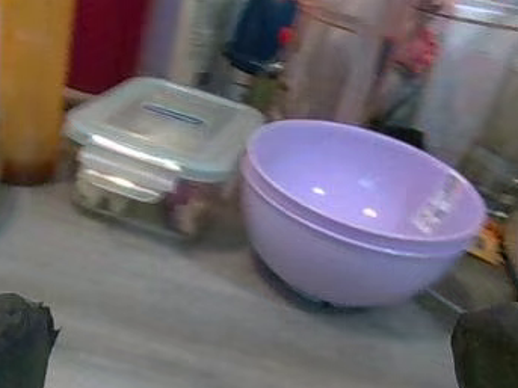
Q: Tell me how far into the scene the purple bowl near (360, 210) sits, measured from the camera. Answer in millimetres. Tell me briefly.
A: Roughly 412 mm from the viewpoint.
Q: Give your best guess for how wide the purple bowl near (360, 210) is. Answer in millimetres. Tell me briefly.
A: 129 mm or so.
